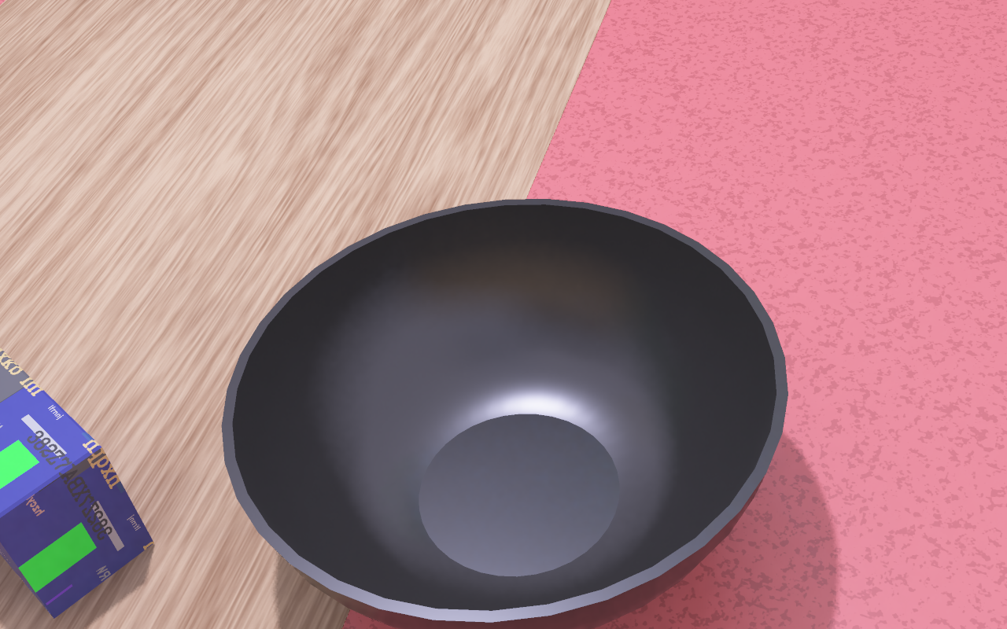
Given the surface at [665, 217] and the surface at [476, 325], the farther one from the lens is the surface at [665, 217].
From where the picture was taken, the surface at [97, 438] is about 0.39 m away.
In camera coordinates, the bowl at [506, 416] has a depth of 0.38 m.
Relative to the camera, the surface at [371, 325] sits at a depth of 0.37 m.
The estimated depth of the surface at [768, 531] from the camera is 0.34 m.
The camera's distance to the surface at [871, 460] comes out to 0.35 m.
